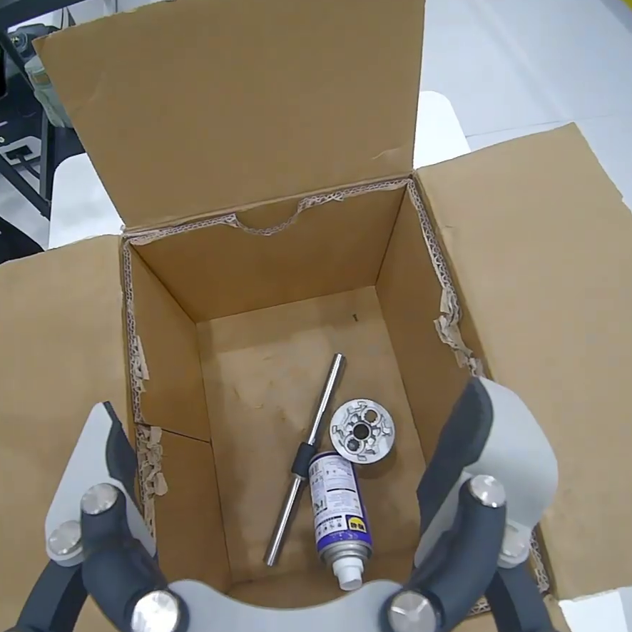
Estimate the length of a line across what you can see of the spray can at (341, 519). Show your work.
True span ≈ 4.2 cm
Endpoints: (314, 525), (366, 515)
Apparent span = √((366 - 314)² + (525 - 515)²) = 53 px
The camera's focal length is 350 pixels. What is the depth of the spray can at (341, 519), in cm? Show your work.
Distance = focal length × true span / apparent span = 350 × 4.2 / 53 = 27.7 cm
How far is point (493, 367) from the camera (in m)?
0.215
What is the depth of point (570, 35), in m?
1.329
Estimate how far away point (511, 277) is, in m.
0.225
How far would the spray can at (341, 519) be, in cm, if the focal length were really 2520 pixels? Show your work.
Distance = focal length × true span / apparent span = 2520 × 4.2 / 53 = 199.7 cm
